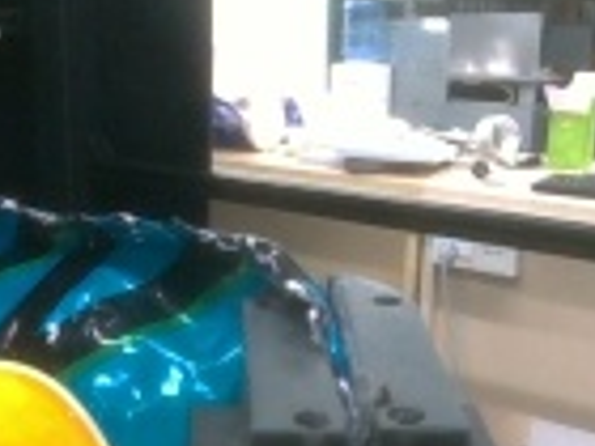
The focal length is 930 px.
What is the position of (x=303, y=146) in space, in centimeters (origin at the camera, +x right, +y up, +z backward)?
(1.0, 16.5, -206.4)

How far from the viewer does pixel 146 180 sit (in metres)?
1.526

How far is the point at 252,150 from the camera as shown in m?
2.111

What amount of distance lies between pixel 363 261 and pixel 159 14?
2.216 feet

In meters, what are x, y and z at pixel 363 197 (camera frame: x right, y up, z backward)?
(0.093, 0.035, -1.355)

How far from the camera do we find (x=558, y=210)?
1.395m

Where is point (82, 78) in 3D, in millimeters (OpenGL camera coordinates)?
(-359, 239, -1541)

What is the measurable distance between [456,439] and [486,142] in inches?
78.05

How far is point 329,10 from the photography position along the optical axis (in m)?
3.789

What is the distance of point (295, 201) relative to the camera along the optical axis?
1405 millimetres

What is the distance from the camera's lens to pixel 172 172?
149.4 cm

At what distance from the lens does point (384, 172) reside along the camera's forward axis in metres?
1.851

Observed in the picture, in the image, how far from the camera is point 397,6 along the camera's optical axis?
3.954m

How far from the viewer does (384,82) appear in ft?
12.414
